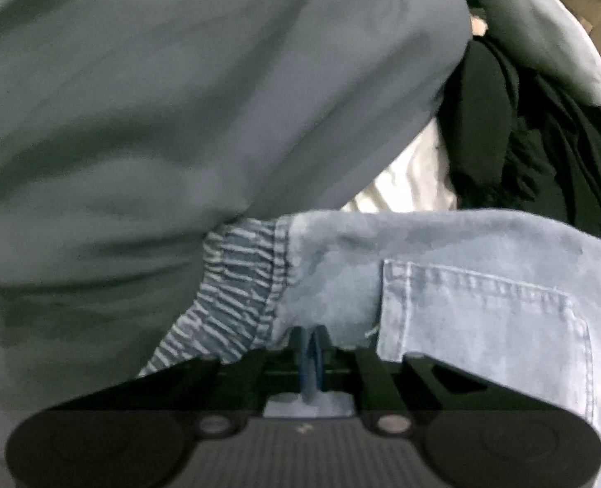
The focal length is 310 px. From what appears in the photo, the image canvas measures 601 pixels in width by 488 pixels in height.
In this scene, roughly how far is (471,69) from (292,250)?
0.618 ft

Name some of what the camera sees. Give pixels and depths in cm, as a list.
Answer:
- light denim garment (472, 293): 14.4 cm
- stitched patch pocket (485, 322): 13.9 cm

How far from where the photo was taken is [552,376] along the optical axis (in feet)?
0.406

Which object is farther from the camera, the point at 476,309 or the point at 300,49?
the point at 476,309

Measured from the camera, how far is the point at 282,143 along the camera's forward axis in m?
0.136

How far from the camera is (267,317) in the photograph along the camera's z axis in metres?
0.145

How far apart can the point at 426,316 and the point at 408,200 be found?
0.295 feet

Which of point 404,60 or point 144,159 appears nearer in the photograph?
point 144,159

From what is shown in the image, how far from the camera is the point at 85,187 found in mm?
89

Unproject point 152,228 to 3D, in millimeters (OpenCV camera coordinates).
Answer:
(-58, -7, 111)

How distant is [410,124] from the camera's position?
18.9 centimetres

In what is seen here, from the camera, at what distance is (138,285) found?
0.121 meters

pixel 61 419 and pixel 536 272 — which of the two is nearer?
pixel 61 419

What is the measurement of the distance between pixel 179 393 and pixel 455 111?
0.732 ft

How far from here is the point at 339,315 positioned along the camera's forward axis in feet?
0.475

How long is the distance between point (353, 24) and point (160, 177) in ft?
0.376

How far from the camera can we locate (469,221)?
149 millimetres

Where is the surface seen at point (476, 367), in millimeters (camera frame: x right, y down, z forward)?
(90, 62, 130)
